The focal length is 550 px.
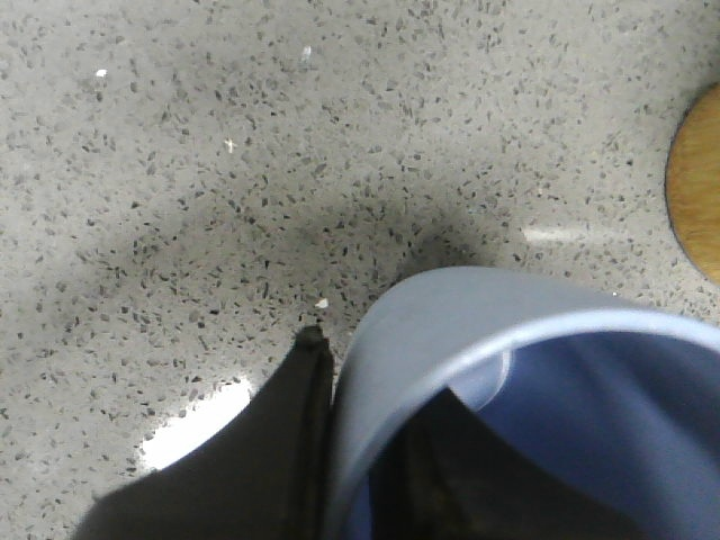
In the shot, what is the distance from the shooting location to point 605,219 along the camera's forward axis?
0.610 feet

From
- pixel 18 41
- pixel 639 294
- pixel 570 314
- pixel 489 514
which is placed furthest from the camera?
pixel 639 294

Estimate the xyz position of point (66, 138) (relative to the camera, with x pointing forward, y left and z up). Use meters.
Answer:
(0.168, 0.089, 0.032)

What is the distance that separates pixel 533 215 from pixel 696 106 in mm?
67

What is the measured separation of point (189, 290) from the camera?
173mm

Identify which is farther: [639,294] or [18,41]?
[639,294]

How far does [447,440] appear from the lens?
0.076m

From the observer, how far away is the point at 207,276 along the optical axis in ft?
0.567

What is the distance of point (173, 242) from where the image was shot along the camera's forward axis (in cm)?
17.2

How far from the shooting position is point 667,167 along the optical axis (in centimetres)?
18.8

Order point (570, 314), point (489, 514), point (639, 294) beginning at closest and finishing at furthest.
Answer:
point (489, 514) < point (570, 314) < point (639, 294)

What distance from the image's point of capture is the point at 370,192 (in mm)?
177

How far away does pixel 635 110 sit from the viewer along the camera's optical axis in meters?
0.186

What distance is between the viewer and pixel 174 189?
171 millimetres

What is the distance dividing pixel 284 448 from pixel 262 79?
0.429ft

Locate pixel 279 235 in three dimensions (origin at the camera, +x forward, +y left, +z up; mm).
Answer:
(175, 26, 3)

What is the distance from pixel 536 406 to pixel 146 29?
16.0 cm

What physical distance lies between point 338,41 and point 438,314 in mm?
106

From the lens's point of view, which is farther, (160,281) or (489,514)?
(160,281)

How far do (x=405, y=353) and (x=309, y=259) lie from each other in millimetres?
85

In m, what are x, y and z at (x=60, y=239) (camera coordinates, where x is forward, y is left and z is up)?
(0.168, 0.091, 0.002)
